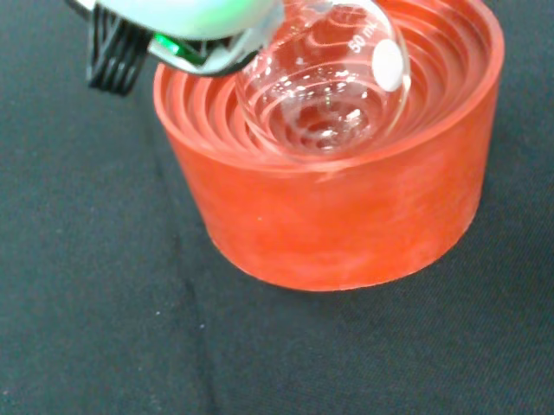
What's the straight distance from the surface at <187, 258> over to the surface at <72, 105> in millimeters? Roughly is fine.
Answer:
The real-world distance between the surface at <187, 258> and the surface at <72, 105> is approximately 115 millimeters.
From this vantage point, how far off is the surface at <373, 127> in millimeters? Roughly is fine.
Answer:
The depth of the surface at <373, 127> is 149 millimeters.
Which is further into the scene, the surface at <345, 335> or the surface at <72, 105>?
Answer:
Depth comparison of the surface at <345, 335> and the surface at <72, 105>: the farther is the surface at <72, 105>.
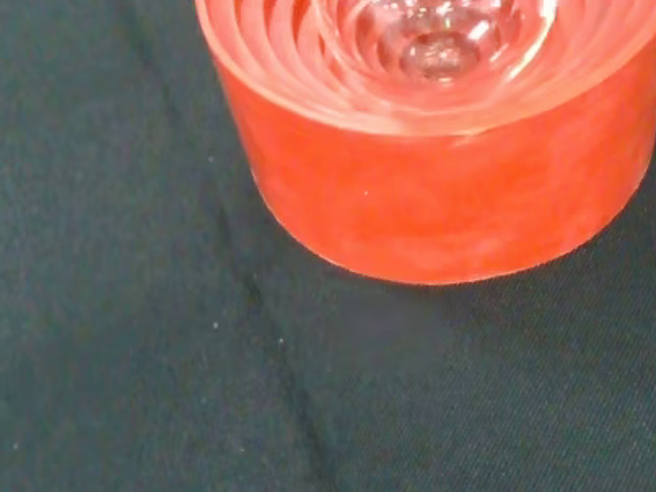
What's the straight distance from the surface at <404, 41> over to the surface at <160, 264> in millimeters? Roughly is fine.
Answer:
The real-world distance between the surface at <404, 41> and the surface at <160, 264> is approximately 73 millimeters.
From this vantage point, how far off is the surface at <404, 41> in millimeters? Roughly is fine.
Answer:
The depth of the surface at <404, 41> is 193 millimeters.
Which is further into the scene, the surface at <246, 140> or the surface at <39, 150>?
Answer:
Depth comparison of the surface at <246, 140> and the surface at <39, 150>: the farther is the surface at <39, 150>.
